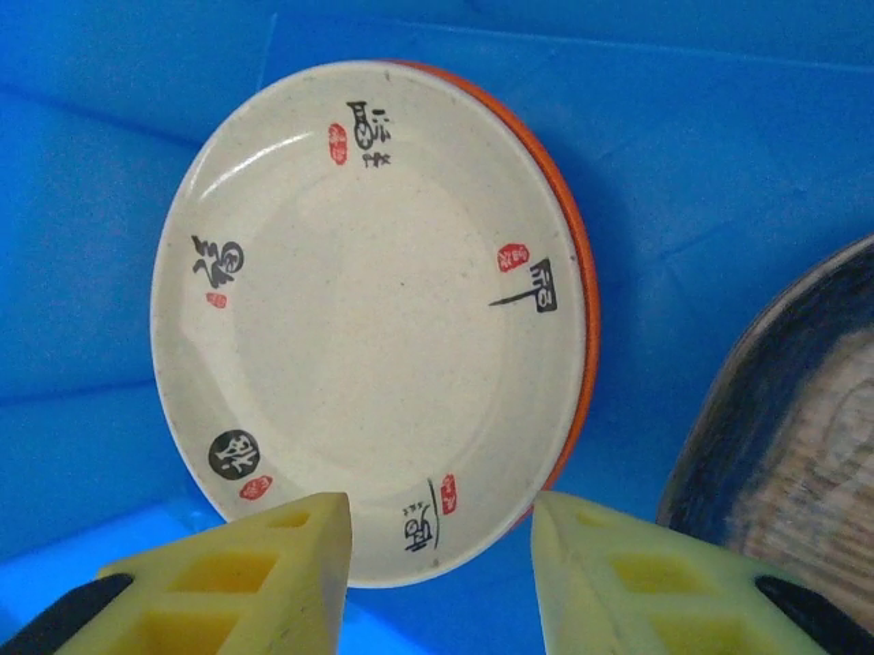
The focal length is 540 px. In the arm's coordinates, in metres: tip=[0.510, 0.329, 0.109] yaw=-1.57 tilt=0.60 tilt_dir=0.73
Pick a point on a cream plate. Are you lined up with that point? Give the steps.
Cream plate: at (369, 313)
Where the gripper would land if lowered straight down: (517, 455)
Error right in the image ≈ -0.053 m
Error up in the image ≈ 0.035 m
Image right, in the arm's axes = (cos(yaw), sin(yaw)) = (cos(-1.57), sin(-1.57)) = (0.001, -1.000)
Image up, in the arm's axes = (-sin(yaw), cos(yaw)) = (1.000, 0.001)
Move = error right × image right + error up × image up = -0.053 × (0.001, -1.000) + 0.035 × (1.000, 0.001) = (0.035, 0.053) m
Goal = tip + move = (0.510, 0.329) + (0.035, 0.053) = (0.545, 0.382) m
Length of the move = √(0.035² + 0.053²) = 0.064 m
Lined up (within 0.02 m)? 0.064 ≥ 0.02, so no
